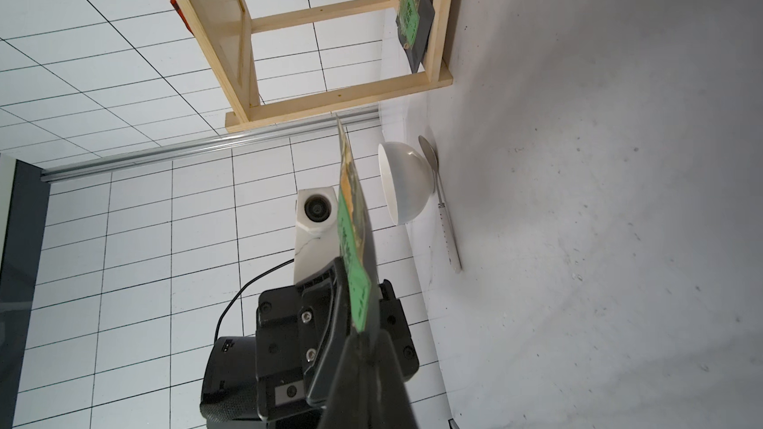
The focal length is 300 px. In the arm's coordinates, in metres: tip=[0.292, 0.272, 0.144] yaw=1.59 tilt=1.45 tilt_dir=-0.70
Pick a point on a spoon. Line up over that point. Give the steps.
Spoon: pixel (444, 216)
Going straight down, the gripper lands at: (741, 271)
Error right in the picture ≈ -0.066 m
Error up in the picture ≈ -0.298 m, ignoring height (the point only appears above the landing spot because of the viewpoint)
Picture right, in the arm's axes = (cos(yaw), sin(yaw)) = (cos(1.59), sin(1.59)) = (-0.019, 1.000)
Picture up, in the arm's axes = (-sin(yaw), cos(yaw)) = (-1.000, -0.019)
Move = error right × picture right + error up × picture up = -0.066 × (-0.019, 1.000) + (-0.298) × (-1.000, -0.019) = (0.299, -0.060) m
New position = tip + move = (0.292, 0.272) + (0.299, -0.060) = (0.591, 0.212) m
Length of the move = √(0.299² + (-0.060)²) = 0.305 m
Lined up before the move (within 0.02 m)? 0.305 ≥ 0.02, so no
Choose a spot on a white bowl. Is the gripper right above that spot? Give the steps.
White bowl: pixel (403, 184)
Going straight down, the gripper lands at: (741, 271)
Error right in the picture ≈ -0.113 m
Error up in the picture ≈ -0.285 m, ignoring height (the point only appears above the landing spot because of the viewpoint)
Picture right, in the arm's axes = (cos(yaw), sin(yaw)) = (cos(1.59), sin(1.59)) = (-0.019, 1.000)
Picture up, in the arm's axes = (-sin(yaw), cos(yaw)) = (-1.000, -0.019)
Move = error right × picture right + error up × picture up = -0.113 × (-0.019, 1.000) + (-0.285) × (-1.000, -0.019) = (0.287, -0.108) m
New position = tip + move = (0.292, 0.272) + (0.287, -0.108) = (0.579, 0.164) m
Length of the move = √(0.287² + (-0.108)²) = 0.307 m
Lined up (within 0.02 m)? 0.307 ≥ 0.02, so no
